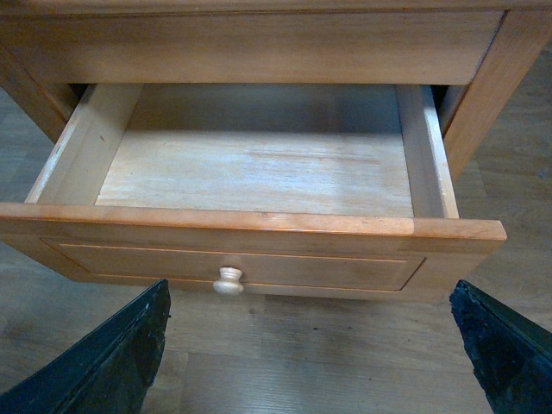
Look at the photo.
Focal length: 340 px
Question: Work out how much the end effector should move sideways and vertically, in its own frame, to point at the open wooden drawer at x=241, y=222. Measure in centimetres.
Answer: Left by 3.1 cm, down by 4.8 cm

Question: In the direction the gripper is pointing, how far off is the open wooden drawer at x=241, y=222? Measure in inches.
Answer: Around 4.4 in

